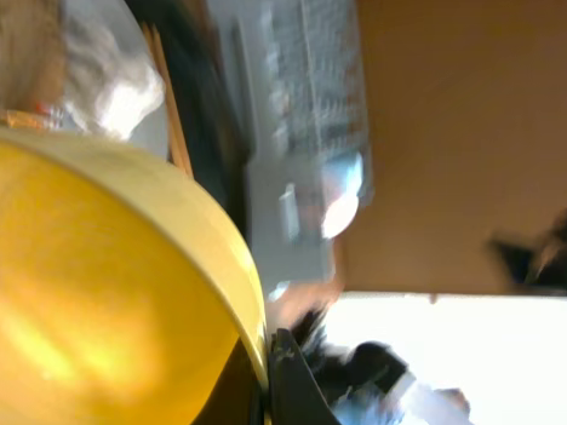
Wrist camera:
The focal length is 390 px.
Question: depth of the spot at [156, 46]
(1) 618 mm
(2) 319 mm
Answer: 2

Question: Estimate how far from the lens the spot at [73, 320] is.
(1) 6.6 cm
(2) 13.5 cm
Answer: 2

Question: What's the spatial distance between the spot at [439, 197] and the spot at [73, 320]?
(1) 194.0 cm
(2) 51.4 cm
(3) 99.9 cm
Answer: 3

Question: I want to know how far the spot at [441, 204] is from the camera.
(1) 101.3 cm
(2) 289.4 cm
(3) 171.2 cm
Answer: 1

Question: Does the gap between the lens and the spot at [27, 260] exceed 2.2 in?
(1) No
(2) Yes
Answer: 2

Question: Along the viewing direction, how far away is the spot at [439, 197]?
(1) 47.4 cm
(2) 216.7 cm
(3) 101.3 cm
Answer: 3

